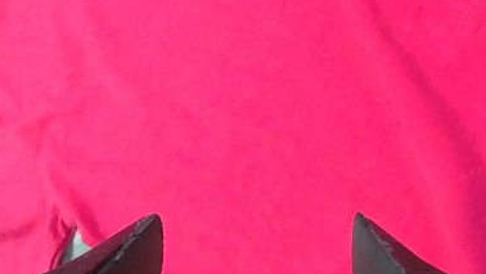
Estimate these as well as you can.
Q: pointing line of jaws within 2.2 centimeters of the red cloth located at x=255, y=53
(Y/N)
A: N.
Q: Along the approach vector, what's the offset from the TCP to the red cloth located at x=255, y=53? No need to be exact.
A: 15 centimeters.
